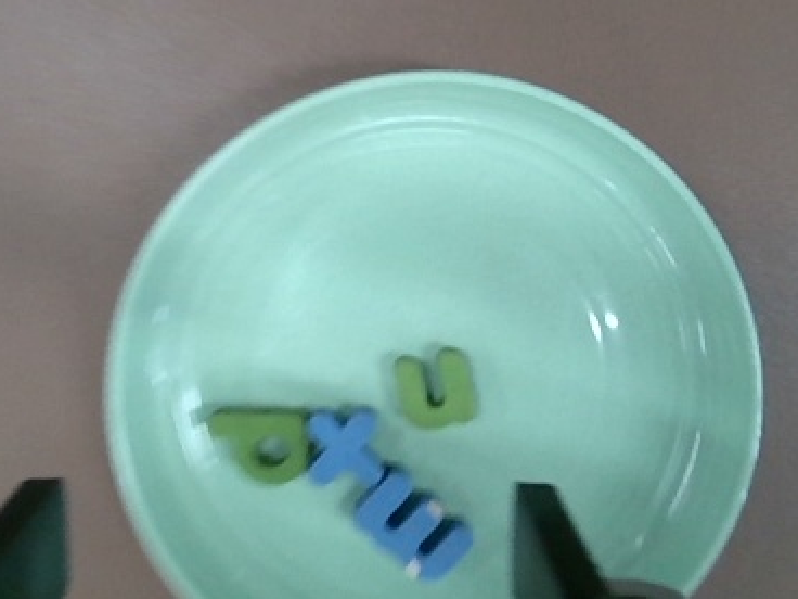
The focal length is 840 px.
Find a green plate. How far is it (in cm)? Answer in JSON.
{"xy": [417, 213], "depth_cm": 27.7}
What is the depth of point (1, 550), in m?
0.12
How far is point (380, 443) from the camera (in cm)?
28.4
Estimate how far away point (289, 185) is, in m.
0.27
